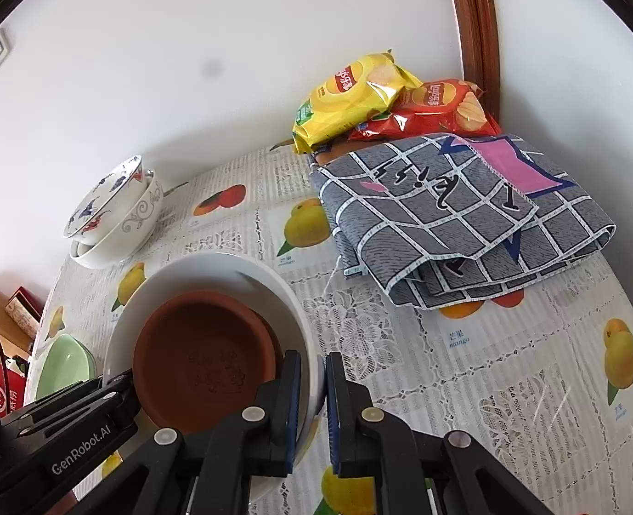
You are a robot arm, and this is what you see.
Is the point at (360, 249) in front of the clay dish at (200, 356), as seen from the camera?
no
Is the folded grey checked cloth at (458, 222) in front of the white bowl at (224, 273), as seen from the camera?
no
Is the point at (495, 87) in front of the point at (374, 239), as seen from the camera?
no
